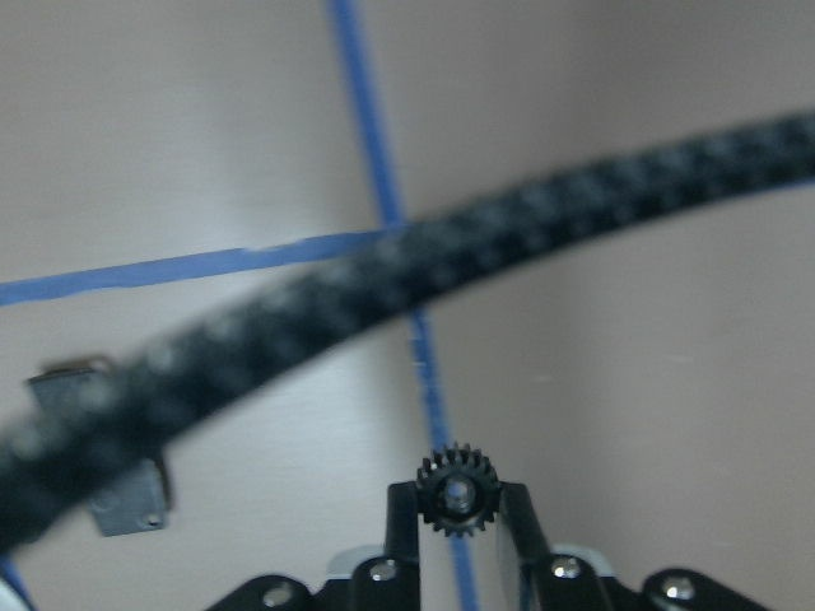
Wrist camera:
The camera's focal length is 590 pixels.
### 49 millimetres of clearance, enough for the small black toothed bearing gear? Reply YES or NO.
YES

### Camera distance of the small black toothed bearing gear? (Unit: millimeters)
Approx. 150 millimetres

